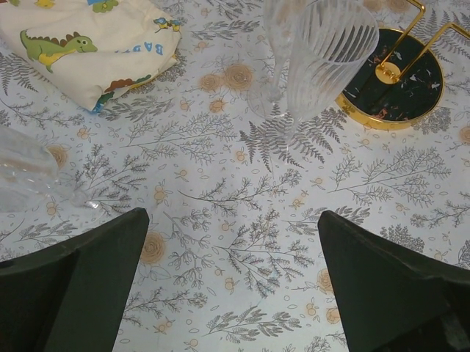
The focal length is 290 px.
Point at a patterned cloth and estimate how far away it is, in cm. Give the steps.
Location: (98, 49)
Opposite edges: (20, 56), (172, 56)
Span in pixels = 172 - 20 = 152 px
Physical span ~ 20.0 cm
Depth = focal length * physical span / span in pixels = 290 * 20.0 / 152 = 38.2 cm
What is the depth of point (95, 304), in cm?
9.7
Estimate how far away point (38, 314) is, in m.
0.069
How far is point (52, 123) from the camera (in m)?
0.392
